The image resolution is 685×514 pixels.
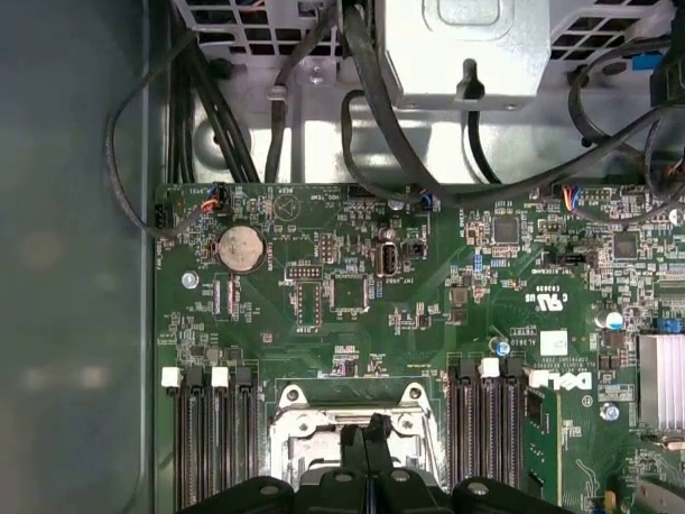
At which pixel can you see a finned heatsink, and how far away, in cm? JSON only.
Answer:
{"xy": [667, 396], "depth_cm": 20.1}

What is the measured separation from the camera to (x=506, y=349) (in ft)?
0.659

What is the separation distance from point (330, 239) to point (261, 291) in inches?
1.55

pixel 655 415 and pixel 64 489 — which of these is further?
pixel 655 415

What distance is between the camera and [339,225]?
20.7cm

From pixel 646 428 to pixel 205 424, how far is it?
0.207 m

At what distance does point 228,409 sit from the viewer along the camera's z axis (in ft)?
0.649

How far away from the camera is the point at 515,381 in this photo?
19.4 centimetres

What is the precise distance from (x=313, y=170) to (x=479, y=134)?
0.083m

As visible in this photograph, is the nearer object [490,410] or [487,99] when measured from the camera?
[487,99]

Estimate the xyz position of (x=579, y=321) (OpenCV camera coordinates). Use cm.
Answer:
(11.2, 3.1, 21.1)

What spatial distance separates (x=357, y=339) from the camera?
0.674ft

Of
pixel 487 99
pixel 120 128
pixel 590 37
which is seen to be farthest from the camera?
pixel 590 37

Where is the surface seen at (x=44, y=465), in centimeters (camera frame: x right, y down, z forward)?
(-8.5, 5.9, 12.3)

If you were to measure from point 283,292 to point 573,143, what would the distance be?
0.165 metres

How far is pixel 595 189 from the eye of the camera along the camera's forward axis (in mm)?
214

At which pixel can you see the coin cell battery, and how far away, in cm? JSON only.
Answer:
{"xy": [240, 249], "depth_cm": 19.8}

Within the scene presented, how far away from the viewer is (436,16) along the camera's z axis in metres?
0.128

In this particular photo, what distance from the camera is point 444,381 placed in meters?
0.207
